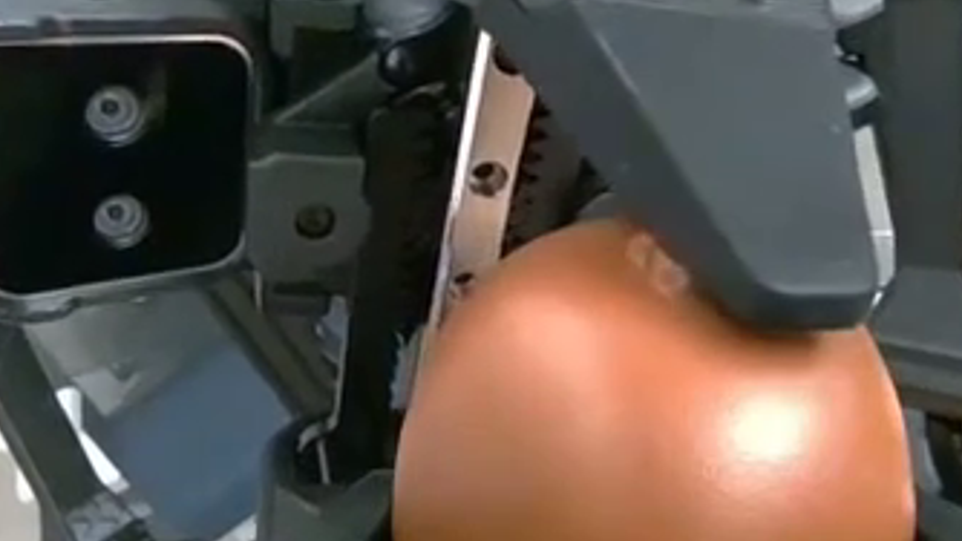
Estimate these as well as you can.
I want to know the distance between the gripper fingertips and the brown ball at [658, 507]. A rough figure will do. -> 0.04 m
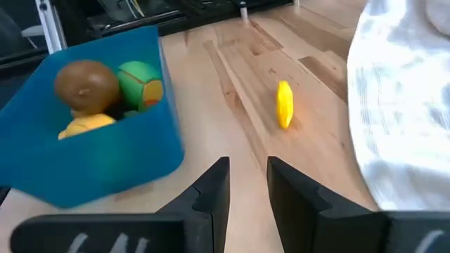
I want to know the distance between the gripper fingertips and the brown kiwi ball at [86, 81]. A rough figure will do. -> 0.17 m
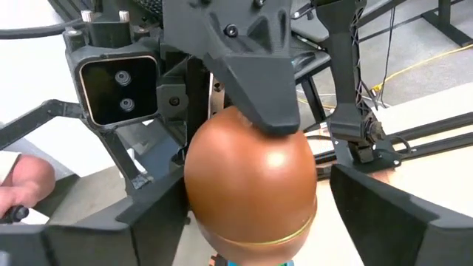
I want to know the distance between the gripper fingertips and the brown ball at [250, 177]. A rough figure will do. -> 0.03 m
